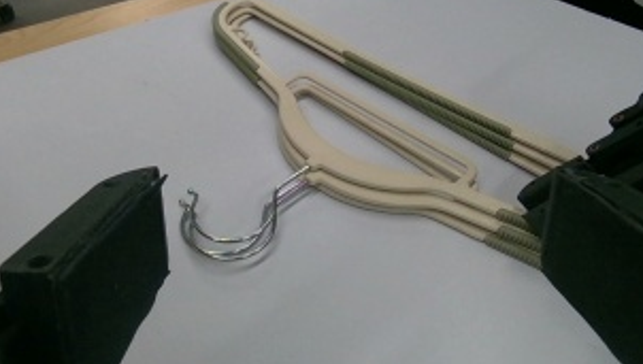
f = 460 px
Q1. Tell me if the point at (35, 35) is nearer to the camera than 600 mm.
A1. Yes.

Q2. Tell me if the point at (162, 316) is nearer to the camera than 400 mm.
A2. Yes.

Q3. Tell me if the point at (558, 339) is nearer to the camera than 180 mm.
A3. No.

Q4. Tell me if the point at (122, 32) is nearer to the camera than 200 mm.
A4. No.

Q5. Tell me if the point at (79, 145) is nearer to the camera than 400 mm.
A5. Yes.

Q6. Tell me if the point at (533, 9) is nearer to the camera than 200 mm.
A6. No.

